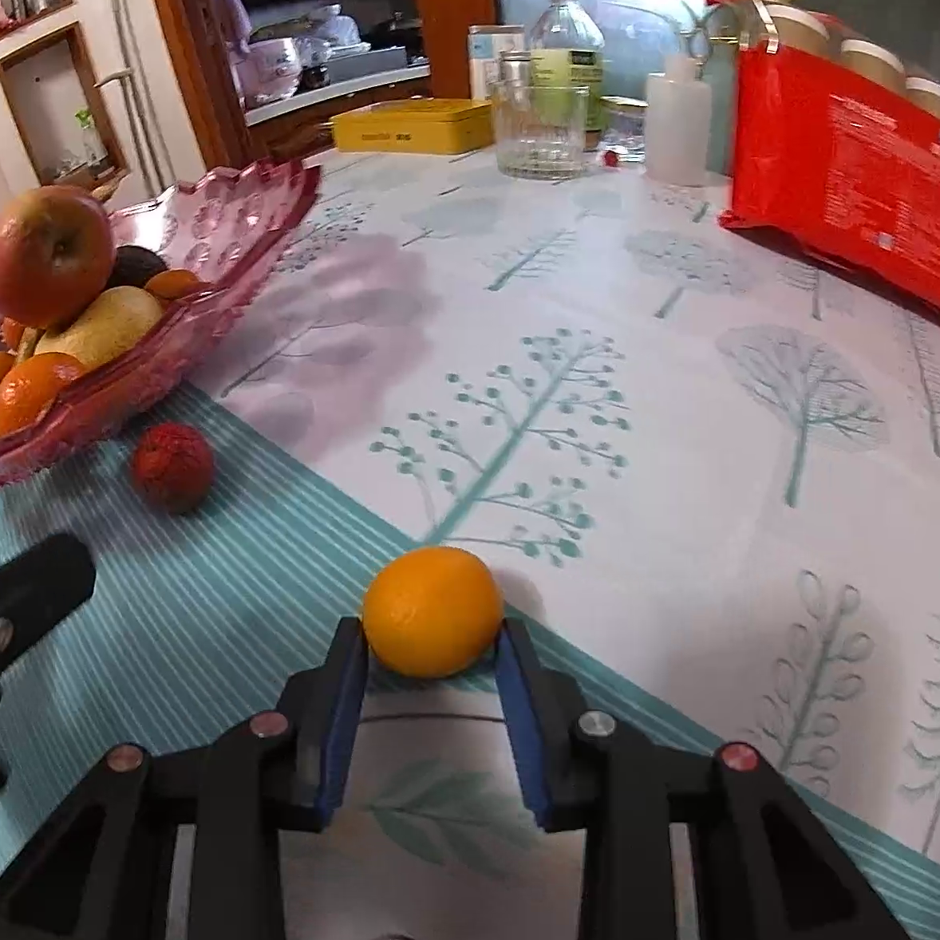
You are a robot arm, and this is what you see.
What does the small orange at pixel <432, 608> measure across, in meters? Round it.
0.03 meters
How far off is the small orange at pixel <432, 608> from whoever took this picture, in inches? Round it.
4 inches
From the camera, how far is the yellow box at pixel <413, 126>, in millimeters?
392 millimeters
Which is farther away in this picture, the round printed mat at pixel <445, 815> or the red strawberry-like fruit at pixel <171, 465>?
The red strawberry-like fruit
